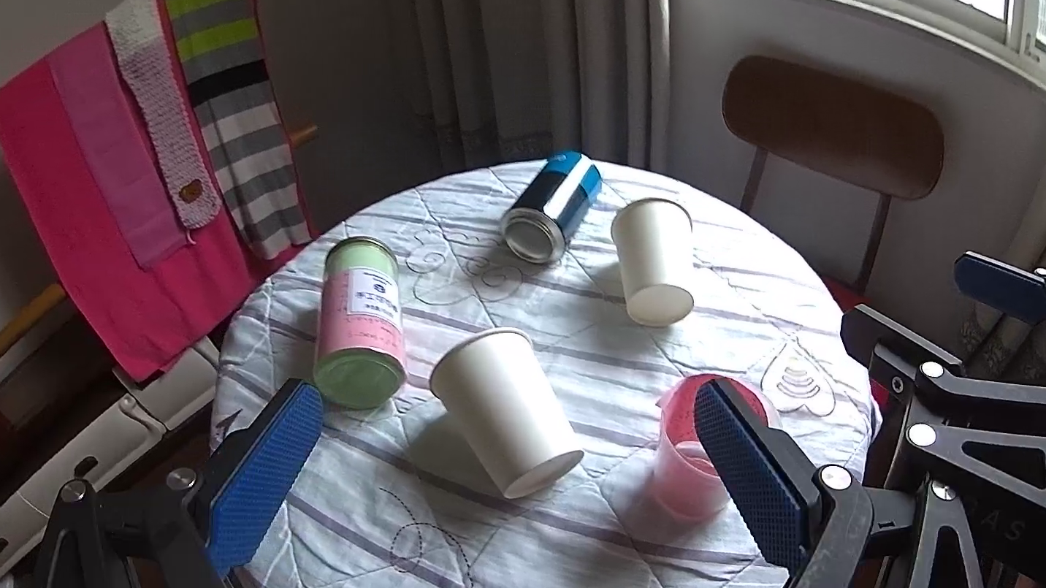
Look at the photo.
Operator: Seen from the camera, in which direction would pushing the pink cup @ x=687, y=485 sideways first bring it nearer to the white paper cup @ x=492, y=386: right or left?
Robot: left
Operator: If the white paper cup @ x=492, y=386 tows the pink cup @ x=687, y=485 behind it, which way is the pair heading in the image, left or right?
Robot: left
